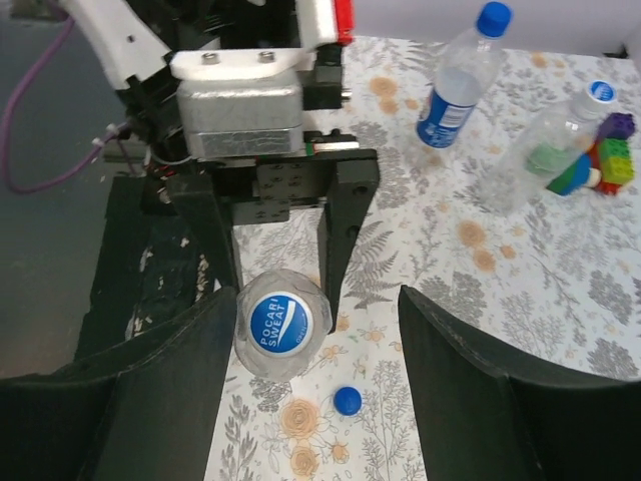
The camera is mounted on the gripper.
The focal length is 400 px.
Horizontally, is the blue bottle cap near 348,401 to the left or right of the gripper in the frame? right
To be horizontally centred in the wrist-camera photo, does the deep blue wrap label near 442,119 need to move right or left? left
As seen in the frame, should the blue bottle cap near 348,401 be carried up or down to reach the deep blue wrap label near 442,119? up
